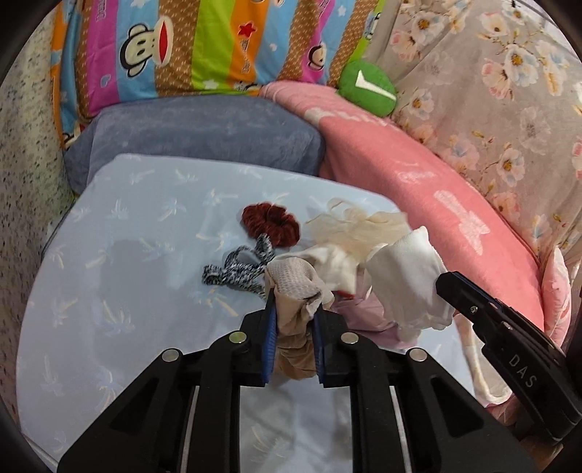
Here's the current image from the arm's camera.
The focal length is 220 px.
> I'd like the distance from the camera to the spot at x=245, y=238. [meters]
0.302 meters.
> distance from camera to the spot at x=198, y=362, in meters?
0.068 meters.
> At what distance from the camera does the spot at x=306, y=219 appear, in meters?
0.362 meters.
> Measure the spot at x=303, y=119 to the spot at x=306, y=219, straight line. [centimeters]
54.5 centimeters.
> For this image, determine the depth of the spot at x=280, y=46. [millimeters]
651 millimeters.
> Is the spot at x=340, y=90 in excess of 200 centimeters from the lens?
No.
